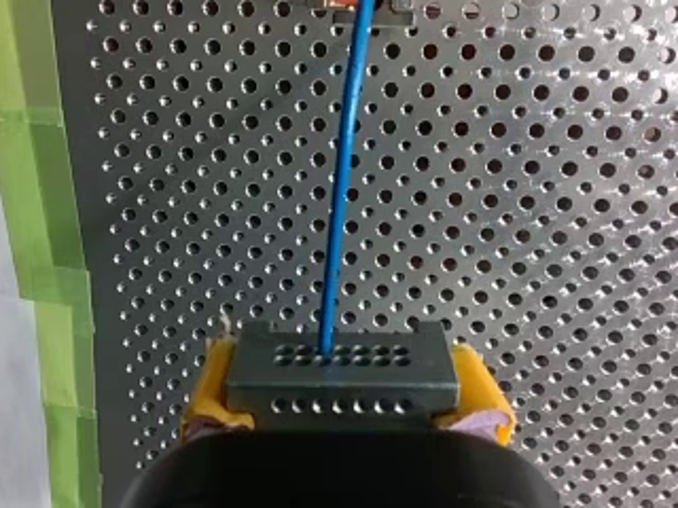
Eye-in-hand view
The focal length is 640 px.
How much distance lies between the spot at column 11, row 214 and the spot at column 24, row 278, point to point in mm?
44 mm

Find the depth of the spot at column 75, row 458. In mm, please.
471 mm

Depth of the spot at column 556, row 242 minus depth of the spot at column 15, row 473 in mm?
-115 mm

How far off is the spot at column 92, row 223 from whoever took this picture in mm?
405 mm

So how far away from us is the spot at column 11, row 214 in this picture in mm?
411 mm

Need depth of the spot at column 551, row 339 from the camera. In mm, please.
391 mm

